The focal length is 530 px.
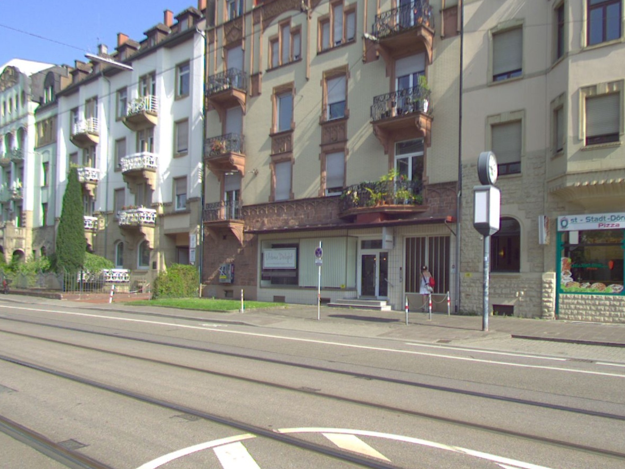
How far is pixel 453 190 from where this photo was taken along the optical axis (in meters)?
20.7

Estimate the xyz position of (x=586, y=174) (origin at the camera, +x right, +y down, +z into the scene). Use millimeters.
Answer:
(8621, -1827, 16521)

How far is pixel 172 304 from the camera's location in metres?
25.4

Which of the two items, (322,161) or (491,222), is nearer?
(491,222)

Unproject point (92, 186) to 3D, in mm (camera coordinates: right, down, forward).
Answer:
(-16016, -3354, 39572)

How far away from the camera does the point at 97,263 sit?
3320 cm

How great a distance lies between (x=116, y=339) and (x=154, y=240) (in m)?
22.6

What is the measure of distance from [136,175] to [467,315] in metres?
24.2

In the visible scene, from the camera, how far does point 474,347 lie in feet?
43.1

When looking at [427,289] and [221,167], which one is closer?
[427,289]

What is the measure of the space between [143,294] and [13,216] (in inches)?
922

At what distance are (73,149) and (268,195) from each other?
2358 centimetres

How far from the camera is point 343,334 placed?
1569 centimetres

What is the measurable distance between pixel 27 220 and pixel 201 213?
24.8 meters

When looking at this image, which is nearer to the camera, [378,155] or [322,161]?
[378,155]

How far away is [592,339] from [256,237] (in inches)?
716

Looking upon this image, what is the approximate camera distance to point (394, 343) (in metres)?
14.0

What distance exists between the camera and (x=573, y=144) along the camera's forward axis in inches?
663

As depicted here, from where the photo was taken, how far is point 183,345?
11645 mm

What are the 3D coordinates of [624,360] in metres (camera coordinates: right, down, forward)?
(6.81, 2.66, 11.23)

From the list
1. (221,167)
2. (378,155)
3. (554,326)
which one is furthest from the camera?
(221,167)

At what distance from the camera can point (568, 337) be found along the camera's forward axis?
538 inches

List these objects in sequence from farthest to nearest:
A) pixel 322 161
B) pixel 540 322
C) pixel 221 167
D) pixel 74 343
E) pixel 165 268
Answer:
pixel 165 268 > pixel 221 167 > pixel 322 161 > pixel 540 322 > pixel 74 343
